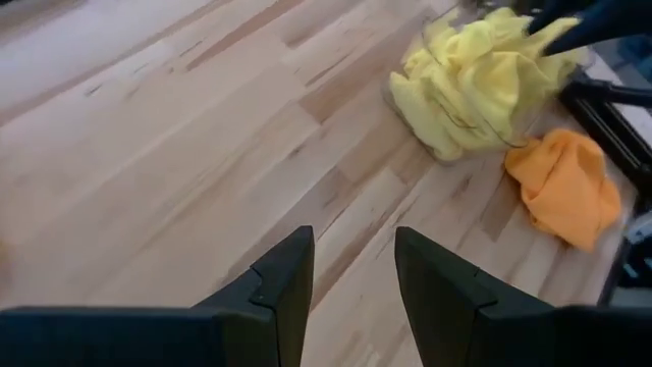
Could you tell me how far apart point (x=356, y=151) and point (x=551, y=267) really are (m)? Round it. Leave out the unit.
0.33
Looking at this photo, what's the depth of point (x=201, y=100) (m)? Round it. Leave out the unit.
0.35
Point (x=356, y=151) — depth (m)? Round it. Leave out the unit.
0.40
